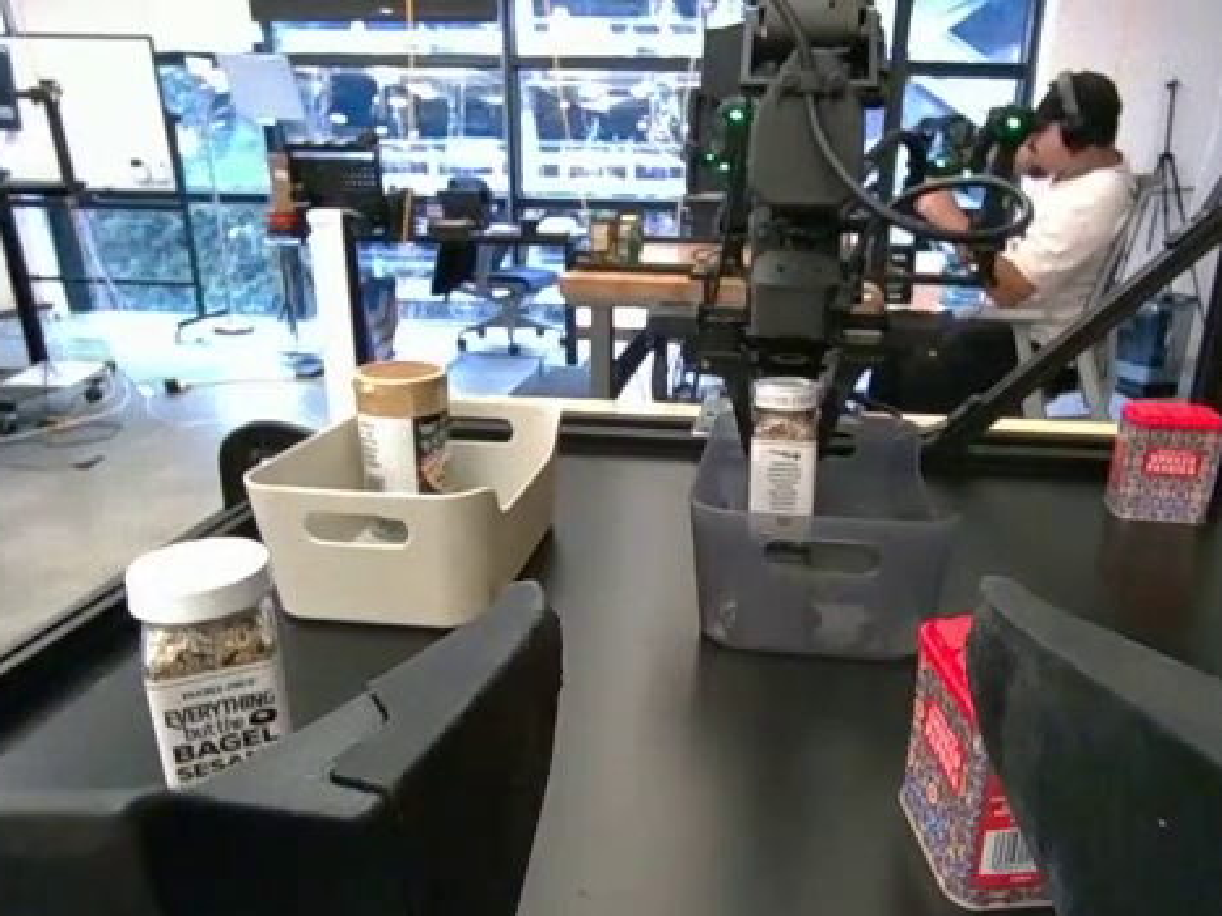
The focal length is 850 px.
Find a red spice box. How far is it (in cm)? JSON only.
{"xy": [1165, 459], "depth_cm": 66.6}
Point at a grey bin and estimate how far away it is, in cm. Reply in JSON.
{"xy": [817, 584], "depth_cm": 47.6}
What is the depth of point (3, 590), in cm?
213.2
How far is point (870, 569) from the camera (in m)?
0.473
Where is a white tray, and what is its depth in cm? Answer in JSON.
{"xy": [422, 577], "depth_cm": 49.0}
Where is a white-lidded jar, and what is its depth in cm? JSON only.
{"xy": [200, 584], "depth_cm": 32.7}
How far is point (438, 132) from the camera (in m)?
3.686
